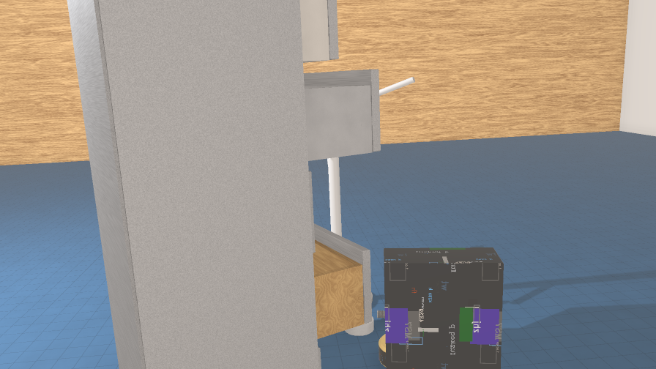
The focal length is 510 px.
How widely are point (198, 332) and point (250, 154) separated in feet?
0.68

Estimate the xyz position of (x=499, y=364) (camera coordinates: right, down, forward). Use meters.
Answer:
(0.234, 0.245, 0.696)

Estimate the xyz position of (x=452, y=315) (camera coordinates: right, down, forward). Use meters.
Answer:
(0.167, 0.176, 0.688)

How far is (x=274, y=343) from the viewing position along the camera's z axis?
0.62 metres

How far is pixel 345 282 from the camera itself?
2.240 ft

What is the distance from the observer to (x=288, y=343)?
63.3cm

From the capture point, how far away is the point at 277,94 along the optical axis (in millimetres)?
573

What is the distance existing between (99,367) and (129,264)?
451 millimetres

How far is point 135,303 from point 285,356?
19.8 cm

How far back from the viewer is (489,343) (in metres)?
0.69

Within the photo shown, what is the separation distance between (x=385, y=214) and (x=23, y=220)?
131.8cm

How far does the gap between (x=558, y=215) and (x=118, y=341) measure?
1.37m

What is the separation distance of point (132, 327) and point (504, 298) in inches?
30.33

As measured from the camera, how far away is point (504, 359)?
84.3cm

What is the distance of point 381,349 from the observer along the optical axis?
833 mm

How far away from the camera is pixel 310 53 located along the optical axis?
23.79 inches

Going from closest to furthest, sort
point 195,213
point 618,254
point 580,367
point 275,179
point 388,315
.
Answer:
1. point 195,213
2. point 275,179
3. point 388,315
4. point 580,367
5. point 618,254

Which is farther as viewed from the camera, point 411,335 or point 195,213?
point 411,335

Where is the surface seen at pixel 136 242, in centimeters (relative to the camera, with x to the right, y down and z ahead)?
(-19.6, 6.0, 52.3)

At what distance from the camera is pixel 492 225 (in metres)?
1.56

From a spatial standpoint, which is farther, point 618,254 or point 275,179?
point 618,254

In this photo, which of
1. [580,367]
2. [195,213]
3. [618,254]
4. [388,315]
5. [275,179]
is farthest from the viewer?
[618,254]

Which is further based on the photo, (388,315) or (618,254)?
(618,254)
